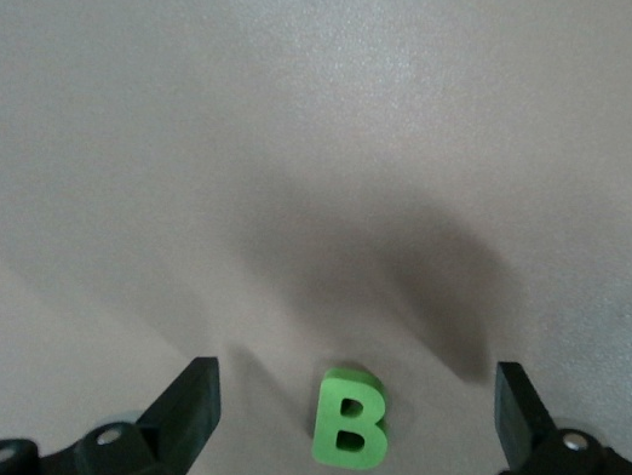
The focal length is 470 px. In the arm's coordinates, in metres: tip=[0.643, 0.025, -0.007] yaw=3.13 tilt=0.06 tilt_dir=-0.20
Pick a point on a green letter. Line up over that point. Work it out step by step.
Green letter: at (350, 438)
Where the gripper would land: (358, 383)
Gap right in the image: about -0.003 m
Gap up in the image: about -0.017 m
Image right, in the arm's axes = (cos(yaw), sin(yaw)) = (cos(3.13), sin(3.13)) = (-1.000, 0.012)
Image up, in the arm's axes = (-sin(yaw), cos(yaw)) = (-0.012, -1.000)
Move = gap right * image right + gap up * image up = -0.003 * (-1.000, 0.012) + (-0.017) * (-0.012, -1.000) = (0.003, 0.017) m
Target = tip + move = (0.643, 0.025) + (0.003, 0.017) = (0.646, 0.042) m
Length of the move = sqrt(0.003^2 + 0.017^2) = 0.017 m
Lined up before the move (within 0.02 m)? 0.017 < 0.02, so yes
